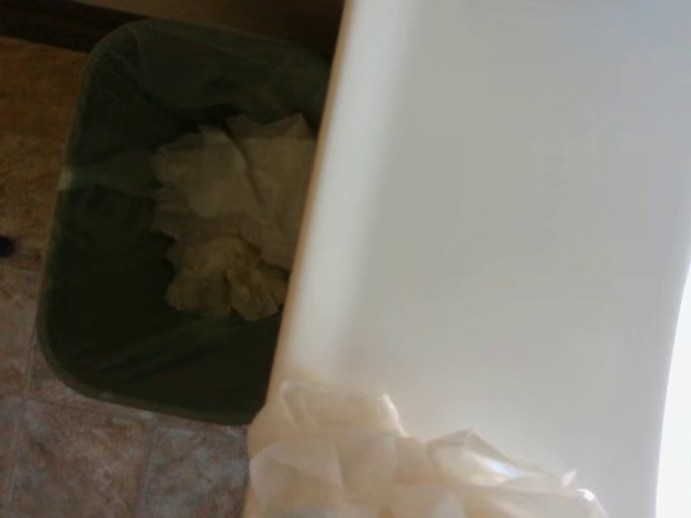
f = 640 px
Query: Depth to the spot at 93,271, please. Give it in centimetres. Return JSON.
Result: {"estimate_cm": 70.6}
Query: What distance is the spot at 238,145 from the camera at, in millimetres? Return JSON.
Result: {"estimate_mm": 819}
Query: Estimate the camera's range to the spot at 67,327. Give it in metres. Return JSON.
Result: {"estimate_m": 0.660}
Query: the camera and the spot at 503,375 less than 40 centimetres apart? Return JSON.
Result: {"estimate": true}
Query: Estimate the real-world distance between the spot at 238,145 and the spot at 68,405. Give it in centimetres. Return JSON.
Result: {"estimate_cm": 52.7}
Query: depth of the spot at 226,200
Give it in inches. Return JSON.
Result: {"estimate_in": 32.4}
